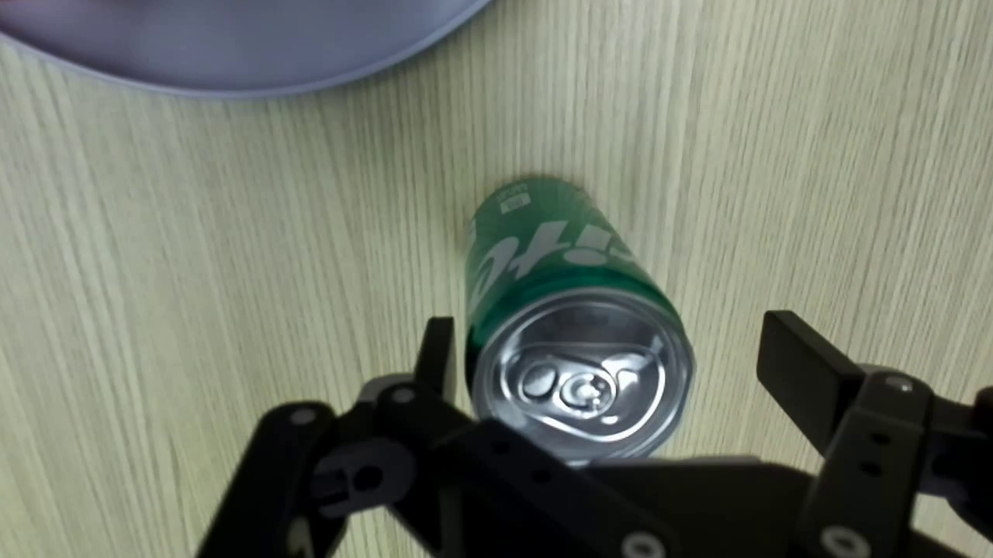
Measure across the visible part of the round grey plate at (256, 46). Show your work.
True span ~ 12.2 cm
Edges: (29, 49), (425, 49)
Span in the image = 425 - 29 = 396 px
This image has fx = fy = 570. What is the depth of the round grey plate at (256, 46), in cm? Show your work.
Depth = focal length * true span / span in the image = 570 * 12.2 / 396 = 17.6 cm
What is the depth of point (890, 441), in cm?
8.9
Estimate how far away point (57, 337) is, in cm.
23.0
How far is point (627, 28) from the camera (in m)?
0.203
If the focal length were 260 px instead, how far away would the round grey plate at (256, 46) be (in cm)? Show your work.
Depth = focal length * true span / span in the image = 260 * 12.2 / 396 = 8.0 cm
